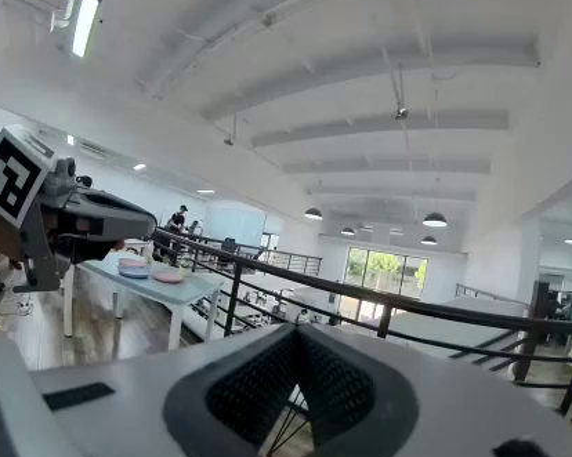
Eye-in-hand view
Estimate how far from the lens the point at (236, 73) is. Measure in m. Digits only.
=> 2.81
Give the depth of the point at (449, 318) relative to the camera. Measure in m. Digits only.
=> 0.97
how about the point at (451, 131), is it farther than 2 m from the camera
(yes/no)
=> yes
